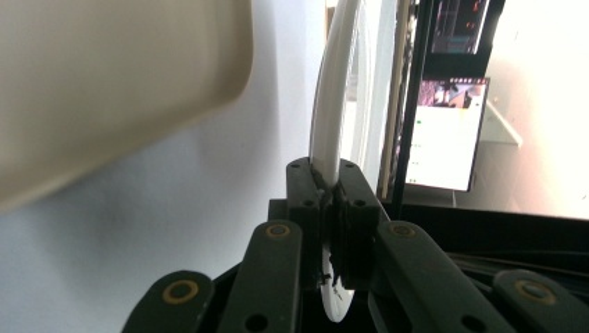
Estimate how far from the lens the monitor at (x=445, y=131) is. (Unit: metres)
Write 'N/A' for anything that's not in the picture. Answer: 2.072 m.
Say whether the spot at (x=81, y=21) is located less than 0.15 m from the camera that shot this. Reply YES or NO. Answer: YES.
Which of the spot at (x=103, y=20) and the spot at (x=182, y=215) is the camera farther from? Answer: The spot at (x=182, y=215).
